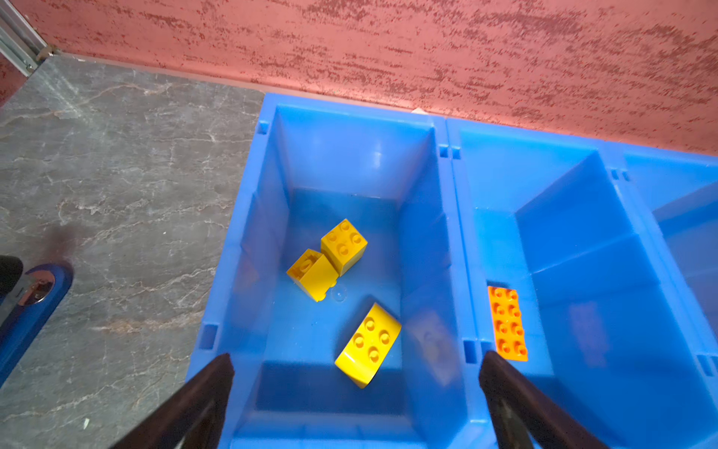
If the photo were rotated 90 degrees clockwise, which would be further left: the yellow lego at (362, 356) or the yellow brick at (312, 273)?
The yellow lego.

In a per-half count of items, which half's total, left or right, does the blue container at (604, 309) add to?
Right.

